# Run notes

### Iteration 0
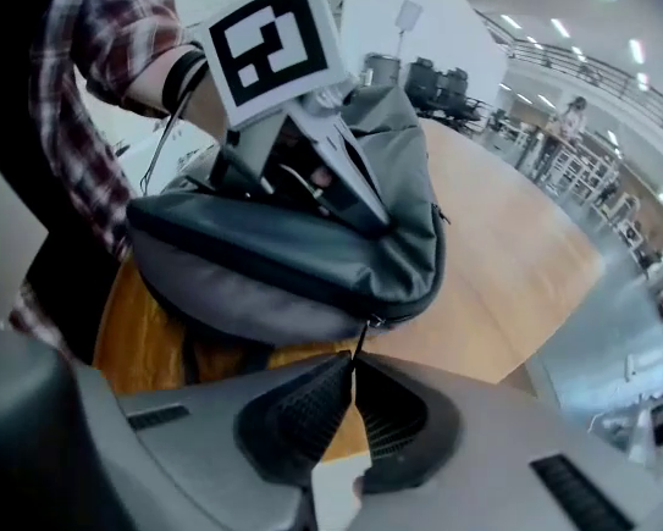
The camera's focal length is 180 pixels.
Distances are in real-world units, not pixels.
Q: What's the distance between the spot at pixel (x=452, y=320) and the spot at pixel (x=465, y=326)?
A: about 1.5 cm
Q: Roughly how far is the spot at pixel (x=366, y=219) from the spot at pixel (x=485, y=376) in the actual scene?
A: about 18.4 cm
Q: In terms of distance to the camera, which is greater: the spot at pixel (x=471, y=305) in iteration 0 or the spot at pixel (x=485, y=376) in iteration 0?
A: the spot at pixel (x=471, y=305) in iteration 0

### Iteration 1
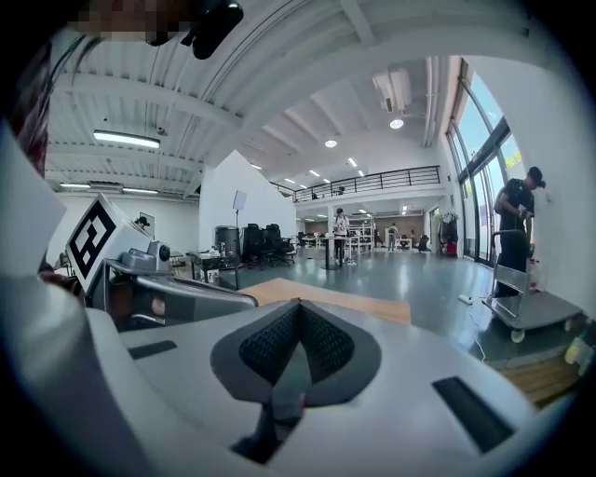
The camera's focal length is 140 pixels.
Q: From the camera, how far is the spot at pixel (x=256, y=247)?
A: about 368.4 cm
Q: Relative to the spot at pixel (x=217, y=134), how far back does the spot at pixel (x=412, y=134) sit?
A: about 242.5 cm
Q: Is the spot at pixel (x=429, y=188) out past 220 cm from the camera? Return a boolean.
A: true
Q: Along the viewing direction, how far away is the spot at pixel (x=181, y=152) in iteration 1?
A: about 220.5 cm
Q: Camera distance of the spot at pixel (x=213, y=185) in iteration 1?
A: about 295.6 cm
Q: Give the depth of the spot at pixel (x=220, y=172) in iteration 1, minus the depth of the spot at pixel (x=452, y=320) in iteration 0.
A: 292.4 cm
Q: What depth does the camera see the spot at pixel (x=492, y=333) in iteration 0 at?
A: about 13.4 cm
